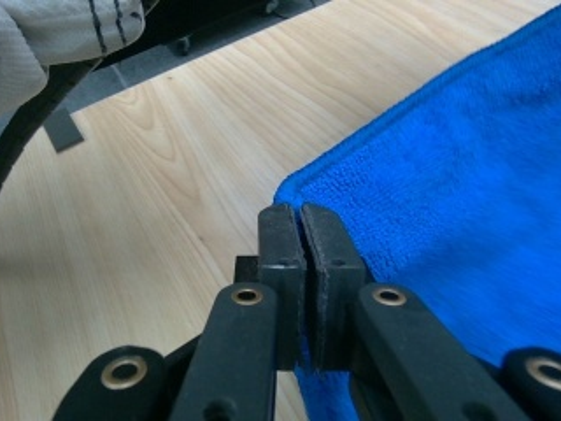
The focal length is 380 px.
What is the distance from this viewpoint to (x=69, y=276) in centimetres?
20.0

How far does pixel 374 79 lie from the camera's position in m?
0.28

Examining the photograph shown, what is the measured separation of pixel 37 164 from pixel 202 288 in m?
0.16

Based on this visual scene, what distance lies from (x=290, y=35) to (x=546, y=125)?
20.4 cm

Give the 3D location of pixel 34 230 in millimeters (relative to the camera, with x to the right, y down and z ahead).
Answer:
(-148, 12, 221)

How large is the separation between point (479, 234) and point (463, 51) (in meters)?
0.17

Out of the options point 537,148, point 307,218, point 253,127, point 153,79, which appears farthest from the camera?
point 153,79

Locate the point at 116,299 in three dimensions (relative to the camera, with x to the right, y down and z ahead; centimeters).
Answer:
(-8.4, 4.5, 19.0)

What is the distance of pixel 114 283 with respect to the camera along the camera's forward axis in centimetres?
19.5

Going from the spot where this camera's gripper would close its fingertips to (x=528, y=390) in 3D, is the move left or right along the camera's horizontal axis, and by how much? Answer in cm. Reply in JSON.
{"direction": "right", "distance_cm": 3.0}

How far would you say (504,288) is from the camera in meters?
0.18

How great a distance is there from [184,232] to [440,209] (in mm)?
135

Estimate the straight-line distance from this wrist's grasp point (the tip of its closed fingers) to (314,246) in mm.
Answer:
27

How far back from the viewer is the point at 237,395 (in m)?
0.05

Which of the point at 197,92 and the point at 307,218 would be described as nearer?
the point at 307,218

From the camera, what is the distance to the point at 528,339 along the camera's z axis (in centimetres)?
16.3

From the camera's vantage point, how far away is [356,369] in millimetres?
74

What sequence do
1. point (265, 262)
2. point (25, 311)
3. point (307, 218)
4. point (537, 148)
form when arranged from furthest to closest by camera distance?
point (537, 148) → point (25, 311) → point (307, 218) → point (265, 262)

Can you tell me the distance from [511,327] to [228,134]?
0.625 ft

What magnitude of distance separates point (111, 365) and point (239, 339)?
20mm

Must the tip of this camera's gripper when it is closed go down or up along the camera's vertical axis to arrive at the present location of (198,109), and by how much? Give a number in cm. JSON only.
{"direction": "up", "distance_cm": 8.0}

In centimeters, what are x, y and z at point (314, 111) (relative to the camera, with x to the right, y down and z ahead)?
(2.3, -6.8, 26.3)

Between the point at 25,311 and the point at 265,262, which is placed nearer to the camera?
the point at 265,262

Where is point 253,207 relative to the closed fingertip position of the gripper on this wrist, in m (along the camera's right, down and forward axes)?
(-0.019, -0.008, 0.105)

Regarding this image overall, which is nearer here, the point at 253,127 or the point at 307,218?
the point at 307,218

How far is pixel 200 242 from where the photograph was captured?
0.21m

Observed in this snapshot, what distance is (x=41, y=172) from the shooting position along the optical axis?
251 mm
